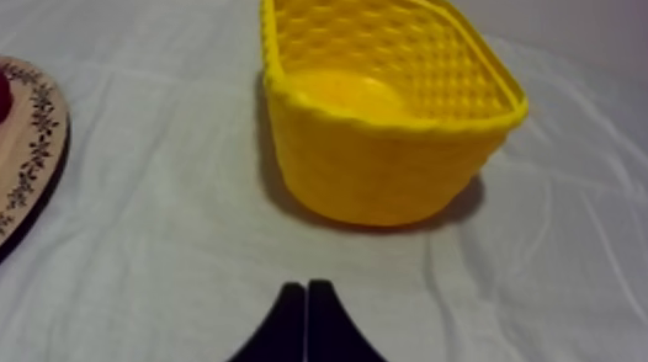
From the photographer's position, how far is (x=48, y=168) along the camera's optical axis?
30.2cm

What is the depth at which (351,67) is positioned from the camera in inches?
17.74

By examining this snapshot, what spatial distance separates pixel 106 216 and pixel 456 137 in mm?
231

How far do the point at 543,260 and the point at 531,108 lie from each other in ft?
0.702

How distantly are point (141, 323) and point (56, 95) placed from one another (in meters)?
0.223

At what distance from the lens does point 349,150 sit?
0.883 ft

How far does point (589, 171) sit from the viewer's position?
17.00 inches

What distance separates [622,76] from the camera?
0.622 meters

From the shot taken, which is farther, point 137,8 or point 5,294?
point 137,8

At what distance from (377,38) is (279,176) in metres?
0.173

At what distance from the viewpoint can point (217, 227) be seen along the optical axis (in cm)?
31.4

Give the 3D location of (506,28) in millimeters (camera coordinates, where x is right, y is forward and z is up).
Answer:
(247, 593, 207)

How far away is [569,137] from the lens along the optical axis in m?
0.465

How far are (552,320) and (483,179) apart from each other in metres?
0.138

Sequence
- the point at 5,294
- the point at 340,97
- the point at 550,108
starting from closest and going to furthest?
the point at 5,294, the point at 340,97, the point at 550,108

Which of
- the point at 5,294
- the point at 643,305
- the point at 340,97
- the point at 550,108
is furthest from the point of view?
the point at 550,108

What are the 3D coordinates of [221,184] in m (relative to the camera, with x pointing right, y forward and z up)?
(-0.074, 0.341, -0.002)

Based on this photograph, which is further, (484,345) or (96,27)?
(96,27)

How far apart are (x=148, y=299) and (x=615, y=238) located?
1.251 feet

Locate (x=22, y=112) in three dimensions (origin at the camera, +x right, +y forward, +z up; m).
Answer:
(-0.253, 0.342, 0.058)

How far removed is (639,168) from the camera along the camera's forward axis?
1.495 feet

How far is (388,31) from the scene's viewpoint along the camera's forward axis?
0.429m
